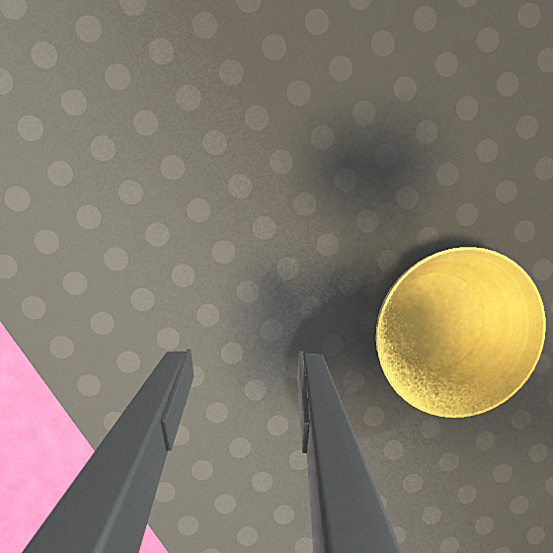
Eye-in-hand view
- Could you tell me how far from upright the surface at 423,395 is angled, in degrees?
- 26°
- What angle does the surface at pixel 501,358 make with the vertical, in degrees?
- 29°
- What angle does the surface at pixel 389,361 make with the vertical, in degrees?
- 28°
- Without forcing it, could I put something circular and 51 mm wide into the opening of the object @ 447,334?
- Yes
